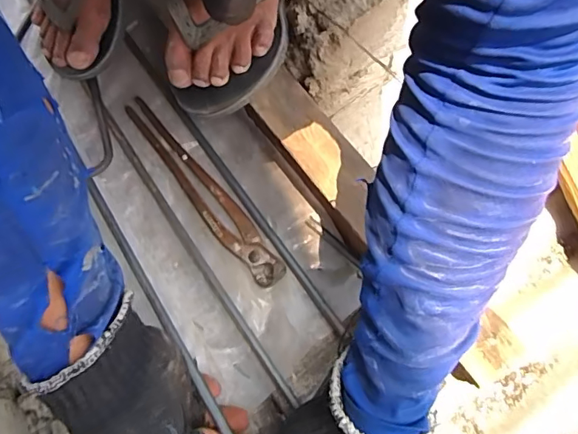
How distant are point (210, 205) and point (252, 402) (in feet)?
0.580

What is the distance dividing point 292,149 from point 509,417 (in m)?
0.331

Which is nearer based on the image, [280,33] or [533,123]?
[533,123]

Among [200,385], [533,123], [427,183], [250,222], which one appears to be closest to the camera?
[533,123]

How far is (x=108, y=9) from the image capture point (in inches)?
18.97

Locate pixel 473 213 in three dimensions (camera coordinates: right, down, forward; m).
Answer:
(0.087, -0.003, 0.230)

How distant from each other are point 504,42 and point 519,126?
0.128 ft

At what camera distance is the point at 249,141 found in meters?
0.495

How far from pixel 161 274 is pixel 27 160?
21.2cm

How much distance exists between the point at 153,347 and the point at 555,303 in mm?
437

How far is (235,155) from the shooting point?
49.2 centimetres

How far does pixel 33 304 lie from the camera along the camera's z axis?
0.875 feet

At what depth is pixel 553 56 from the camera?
0.191 meters

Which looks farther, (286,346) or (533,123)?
(286,346)

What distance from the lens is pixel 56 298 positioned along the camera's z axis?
0.274 meters

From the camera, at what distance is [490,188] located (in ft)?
0.729

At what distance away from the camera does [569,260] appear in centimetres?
56.5

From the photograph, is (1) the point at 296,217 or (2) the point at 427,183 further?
(1) the point at 296,217

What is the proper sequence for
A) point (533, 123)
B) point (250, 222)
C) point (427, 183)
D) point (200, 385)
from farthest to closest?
point (250, 222)
point (200, 385)
point (427, 183)
point (533, 123)

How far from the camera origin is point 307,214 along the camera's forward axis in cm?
47.3

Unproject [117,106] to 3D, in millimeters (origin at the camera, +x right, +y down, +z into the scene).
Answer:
(-181, -119, 509)

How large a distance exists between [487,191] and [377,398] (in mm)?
133

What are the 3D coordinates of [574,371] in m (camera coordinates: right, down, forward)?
(0.289, 0.154, 0.509)
